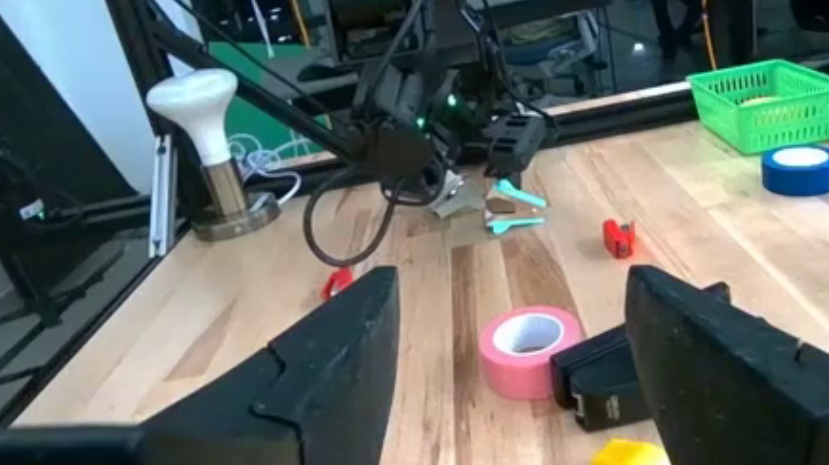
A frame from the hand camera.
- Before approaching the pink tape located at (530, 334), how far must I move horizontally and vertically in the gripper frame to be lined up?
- Right 2.8 centimeters, down 15.8 centimeters.
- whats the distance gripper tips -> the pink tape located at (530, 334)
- 27.4 centimeters.
